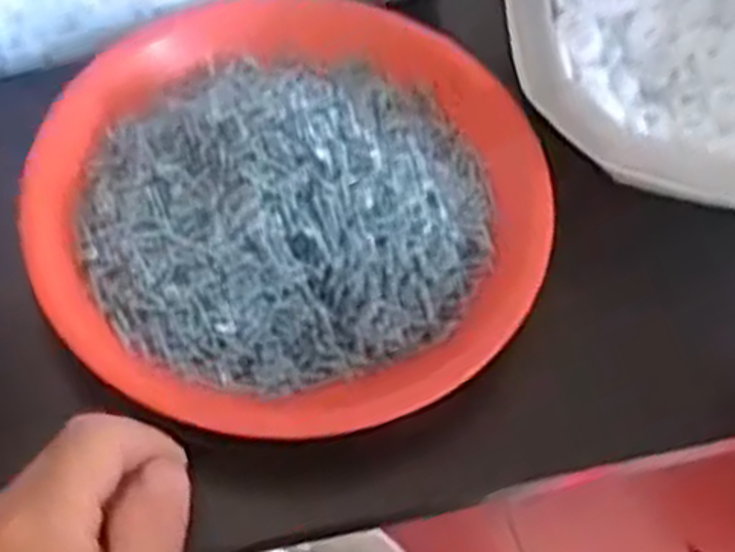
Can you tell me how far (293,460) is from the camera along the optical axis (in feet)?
1.378

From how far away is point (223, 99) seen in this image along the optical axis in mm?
414

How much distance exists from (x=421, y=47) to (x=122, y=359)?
0.593ft

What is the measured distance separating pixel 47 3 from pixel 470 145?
17.8 centimetres

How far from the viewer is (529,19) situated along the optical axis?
41.1 cm

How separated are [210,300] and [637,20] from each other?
183 mm

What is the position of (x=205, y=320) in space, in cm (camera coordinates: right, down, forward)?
(-5.9, 1.6, 38.5)

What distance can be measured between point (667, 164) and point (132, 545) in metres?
0.224

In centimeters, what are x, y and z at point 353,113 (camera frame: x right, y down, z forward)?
(-0.7, -6.1, 42.1)

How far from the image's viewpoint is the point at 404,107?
44.6cm

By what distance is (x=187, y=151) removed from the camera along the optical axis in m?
0.412

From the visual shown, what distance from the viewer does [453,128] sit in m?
0.444

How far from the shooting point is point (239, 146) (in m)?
0.403

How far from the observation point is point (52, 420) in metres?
0.524

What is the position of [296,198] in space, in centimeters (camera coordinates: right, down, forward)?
(-2.7, -2.7, 39.5)

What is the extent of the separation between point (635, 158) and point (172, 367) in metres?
0.178

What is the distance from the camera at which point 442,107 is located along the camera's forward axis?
0.449 m
